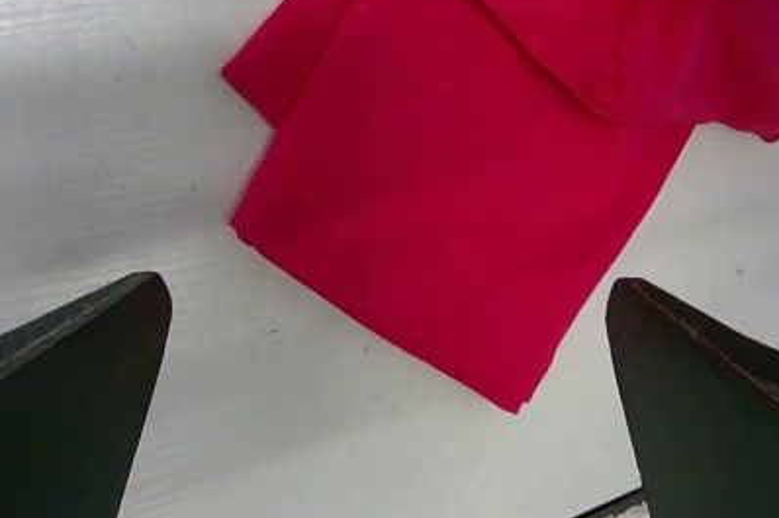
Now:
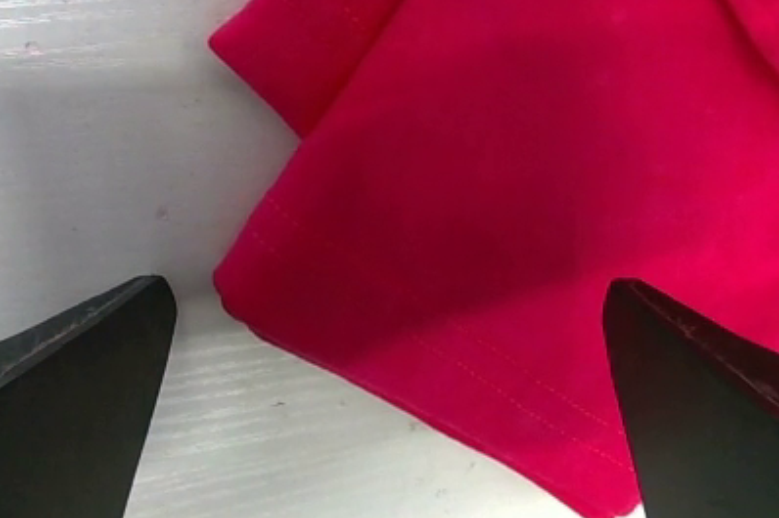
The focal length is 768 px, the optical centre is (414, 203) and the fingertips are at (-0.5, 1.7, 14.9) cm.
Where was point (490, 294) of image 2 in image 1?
[407, 230]
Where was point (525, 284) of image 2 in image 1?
[428, 224]
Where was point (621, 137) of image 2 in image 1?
[467, 120]
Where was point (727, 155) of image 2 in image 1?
[532, 128]
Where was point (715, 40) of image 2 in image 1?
[509, 56]
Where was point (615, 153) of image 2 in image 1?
[466, 131]
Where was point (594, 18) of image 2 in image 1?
[437, 47]
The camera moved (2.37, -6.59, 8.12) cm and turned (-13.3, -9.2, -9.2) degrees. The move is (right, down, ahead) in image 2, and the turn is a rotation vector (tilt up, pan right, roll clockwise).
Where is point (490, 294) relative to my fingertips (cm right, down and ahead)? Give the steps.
In image 1: (407, 230)
Lens distortion: small
Corrected for the turn = (407, 230) rotated by (13.3, 9.2, 9.2) degrees = (543, 58)
Shift in y = 58 − 294 = -236 px
Pixels from centre = 58 − 203 = -145 px
Depth = (focal length × move down − pixels from centre × move ahead) ÷ shift = (768 × (-6.59) − (-145) × 8.12) ÷ (-236) = (-5061.12 − (-1177.4)) ÷ (-236) = -3883.72 ÷ (-236) = 16.5 cm
Right of the camera = (x − centre x) × depth ÷ focal length = (490 − 414) × 16.5 ÷ 768 = 1.6 cm
Down from the camera = (y − centre y) × depth ÷ focal length = (294 − 203) × 16.5 ÷ 768 = 2.0 cm
Offset = (right, down, depth) − fingertips = (1.6, 2.0, 16.5) − (-0.5, 1.7, 14.9) = (2.1, 0.3, 1.6) cm
Between the fingers? maybe
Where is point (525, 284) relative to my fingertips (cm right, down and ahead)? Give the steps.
In image 1: (428, 224)
Lens distortion: small
Corrected for the turn = (428, 224) rotated by (13.3, 9.2, 9.2) degrees = (565, 55)
Shift in y = 55 − 284 = -229 px
Pixels from centre = 55 − 203 = -148 px
Depth = (focal length × move down − pixels from centre × move ahead) ÷ shift = (768 × (-6.59) − (-148) × 8.12) ÷ (-229) = (-5061.12 − (-1201.76)) ÷ (-229) = -3859.36 ÷ (-229) = 16.9 cm
Right of the camera = (x − centre x) × depth ÷ focal length = (525 − 414) × 16.9 ÷ 768 = 2.4 cm
Down from the camera = (y − centre y) × depth ÷ focal length = (284 − 203) × 16.9 ÷ 768 = 1.8 cm
Offset = (right, down, depth) − fingertips = (2.4, 1.8, 16.9) − (-0.5, 1.7, 14.9) = (2.9, 0.1, 2.0) cm
Between the fingers? maybe
